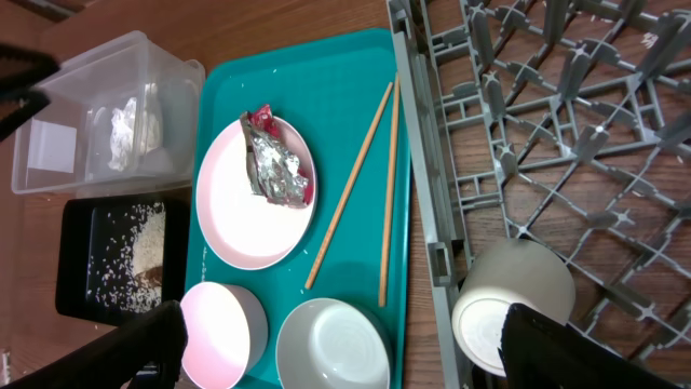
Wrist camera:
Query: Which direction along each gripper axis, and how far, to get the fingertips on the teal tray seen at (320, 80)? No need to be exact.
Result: Left by 3 centimeters, then up by 2 centimeters, then forward by 36 centimeters
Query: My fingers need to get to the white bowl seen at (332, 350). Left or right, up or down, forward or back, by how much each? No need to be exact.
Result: Left by 1 centimeter, then down by 23 centimeters, then forward by 19 centimeters
